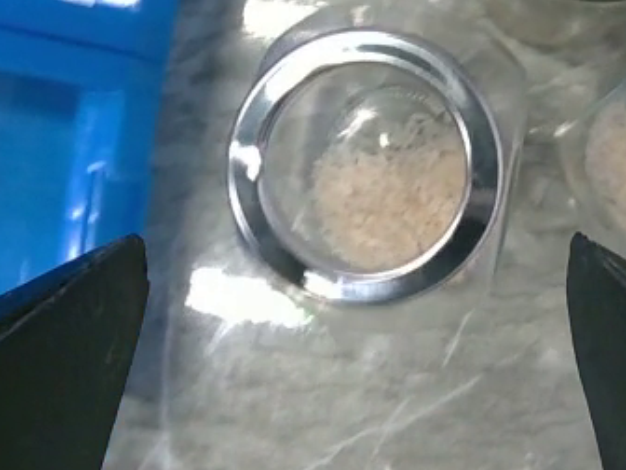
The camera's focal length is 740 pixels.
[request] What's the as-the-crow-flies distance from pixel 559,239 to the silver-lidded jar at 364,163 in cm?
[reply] 8.0
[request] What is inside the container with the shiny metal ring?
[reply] Pale, beige grainy or flaky stuff
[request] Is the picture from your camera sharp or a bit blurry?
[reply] It is a bit blurry, with bright glare on the shiny surfaces.
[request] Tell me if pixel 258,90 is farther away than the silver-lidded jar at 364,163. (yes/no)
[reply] no
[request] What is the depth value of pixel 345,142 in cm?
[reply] 28.1
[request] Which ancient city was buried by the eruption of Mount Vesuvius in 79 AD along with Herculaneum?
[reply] Pompeii was buried by that eruption.
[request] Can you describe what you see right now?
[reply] I see a clear container with a shiny silver ring on top and pale grainy contents, on a grey marbled surface between my dark gripper fingers, with a blue plastic object at the left and part of another container at the right.
